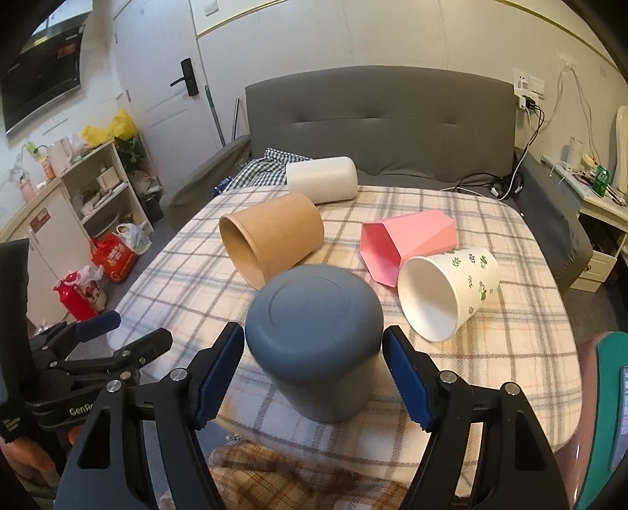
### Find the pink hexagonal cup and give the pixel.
(x=408, y=243)

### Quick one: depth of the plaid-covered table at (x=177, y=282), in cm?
29.0 cm

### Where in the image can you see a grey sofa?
(x=377, y=125)

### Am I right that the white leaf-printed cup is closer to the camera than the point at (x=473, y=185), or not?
yes

